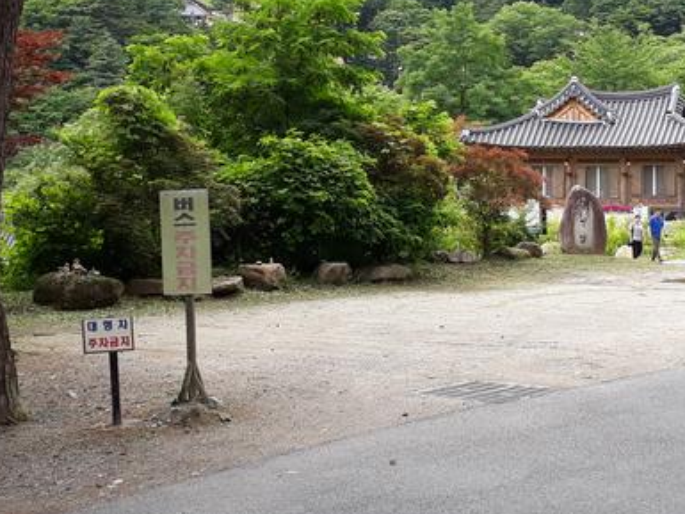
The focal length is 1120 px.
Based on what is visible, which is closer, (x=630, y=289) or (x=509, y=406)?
(x=509, y=406)

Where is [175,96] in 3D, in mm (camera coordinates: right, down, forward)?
(-2869, -2800, 19583)

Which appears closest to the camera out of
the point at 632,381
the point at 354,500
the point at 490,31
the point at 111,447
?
the point at 354,500

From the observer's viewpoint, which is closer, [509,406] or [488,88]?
[509,406]

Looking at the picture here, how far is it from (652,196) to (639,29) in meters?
23.0

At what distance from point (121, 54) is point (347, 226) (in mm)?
25643

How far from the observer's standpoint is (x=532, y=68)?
176ft

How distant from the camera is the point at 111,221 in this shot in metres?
15.4

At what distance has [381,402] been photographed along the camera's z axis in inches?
319

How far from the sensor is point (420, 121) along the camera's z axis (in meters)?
19.9

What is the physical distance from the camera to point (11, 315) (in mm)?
13760

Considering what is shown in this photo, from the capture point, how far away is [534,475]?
19.4 feet

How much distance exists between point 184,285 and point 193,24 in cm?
4856

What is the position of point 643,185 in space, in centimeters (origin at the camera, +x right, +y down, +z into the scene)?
(1100, -258, 3997)

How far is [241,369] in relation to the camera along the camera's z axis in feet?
31.9

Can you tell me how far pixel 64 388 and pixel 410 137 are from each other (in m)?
10.3

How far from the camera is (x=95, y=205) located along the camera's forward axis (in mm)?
15366

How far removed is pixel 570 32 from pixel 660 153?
21389 mm

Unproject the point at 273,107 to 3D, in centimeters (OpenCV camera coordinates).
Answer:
(-113, -250, 1861)

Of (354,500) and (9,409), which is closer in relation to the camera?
(354,500)

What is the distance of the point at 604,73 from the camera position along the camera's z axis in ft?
169

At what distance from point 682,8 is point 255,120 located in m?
49.1

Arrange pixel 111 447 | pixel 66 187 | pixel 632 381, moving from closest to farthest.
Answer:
1. pixel 111 447
2. pixel 632 381
3. pixel 66 187
